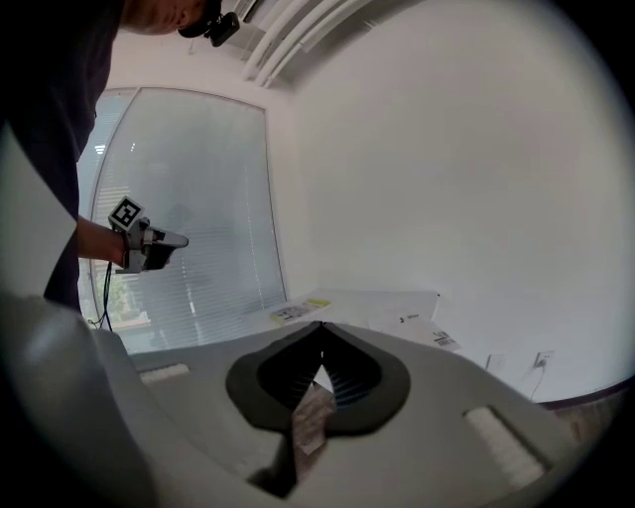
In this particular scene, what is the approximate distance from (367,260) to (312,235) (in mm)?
436

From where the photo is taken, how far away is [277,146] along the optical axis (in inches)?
37.96

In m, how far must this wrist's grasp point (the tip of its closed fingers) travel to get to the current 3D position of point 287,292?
0.86

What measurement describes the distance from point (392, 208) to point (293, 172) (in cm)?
77.9

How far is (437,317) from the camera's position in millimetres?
477

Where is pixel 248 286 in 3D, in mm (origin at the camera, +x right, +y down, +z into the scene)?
(-395, 199, 781)

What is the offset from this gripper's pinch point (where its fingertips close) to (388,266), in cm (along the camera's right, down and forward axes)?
(32.2, 1.9, 53.8)

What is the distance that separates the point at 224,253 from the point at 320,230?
1.894 feet

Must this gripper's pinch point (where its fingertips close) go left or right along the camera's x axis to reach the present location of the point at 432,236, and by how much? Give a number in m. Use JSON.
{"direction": "right", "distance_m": 0.431}

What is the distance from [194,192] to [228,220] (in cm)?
24.3

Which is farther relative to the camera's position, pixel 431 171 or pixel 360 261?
pixel 360 261

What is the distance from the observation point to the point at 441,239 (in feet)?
1.51

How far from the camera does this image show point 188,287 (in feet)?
1.92

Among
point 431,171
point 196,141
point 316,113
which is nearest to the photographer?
point 431,171

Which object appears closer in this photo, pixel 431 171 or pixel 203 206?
pixel 431 171

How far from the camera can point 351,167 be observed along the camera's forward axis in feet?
2.33

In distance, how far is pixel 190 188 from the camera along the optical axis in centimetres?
61.7

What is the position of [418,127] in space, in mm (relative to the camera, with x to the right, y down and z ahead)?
(395, -492, 431)

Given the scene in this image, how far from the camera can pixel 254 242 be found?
2.716 feet

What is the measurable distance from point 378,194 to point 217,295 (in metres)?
0.93

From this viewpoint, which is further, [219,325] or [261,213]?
[261,213]

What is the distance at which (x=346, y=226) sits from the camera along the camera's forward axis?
0.79 meters

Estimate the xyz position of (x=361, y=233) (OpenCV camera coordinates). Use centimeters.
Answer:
(21.2, -8.5, 72.9)

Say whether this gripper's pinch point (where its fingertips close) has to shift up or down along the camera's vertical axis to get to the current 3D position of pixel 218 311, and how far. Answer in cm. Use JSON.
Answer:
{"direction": "down", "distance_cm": 26.1}

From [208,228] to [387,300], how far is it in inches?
36.29

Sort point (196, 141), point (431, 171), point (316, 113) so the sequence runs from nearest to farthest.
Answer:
point (431, 171), point (196, 141), point (316, 113)

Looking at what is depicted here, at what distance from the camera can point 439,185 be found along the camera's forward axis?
0.43 meters
